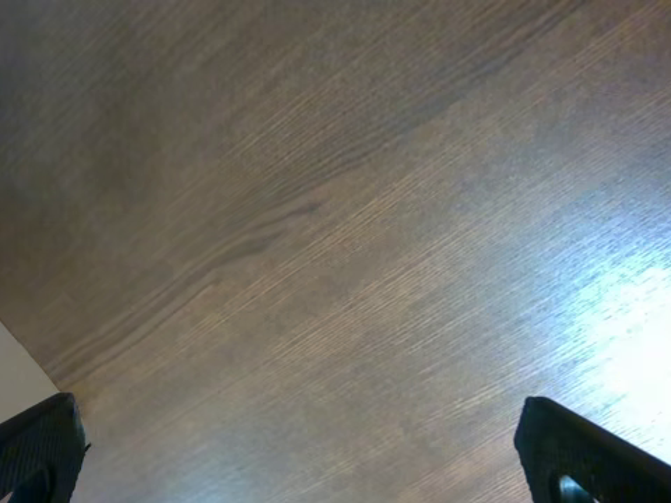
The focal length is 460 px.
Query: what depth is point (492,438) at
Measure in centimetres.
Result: Depth: 35.0 cm.
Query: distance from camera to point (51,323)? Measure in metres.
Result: I'd estimate 0.366 m.
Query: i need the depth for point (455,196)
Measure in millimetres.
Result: That's 323 mm.
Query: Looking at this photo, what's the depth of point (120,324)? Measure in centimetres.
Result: Somewhere near 36.0 cm.
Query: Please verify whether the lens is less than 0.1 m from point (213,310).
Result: no
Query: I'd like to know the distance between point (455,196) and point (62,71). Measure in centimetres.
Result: roughly 30.9 cm
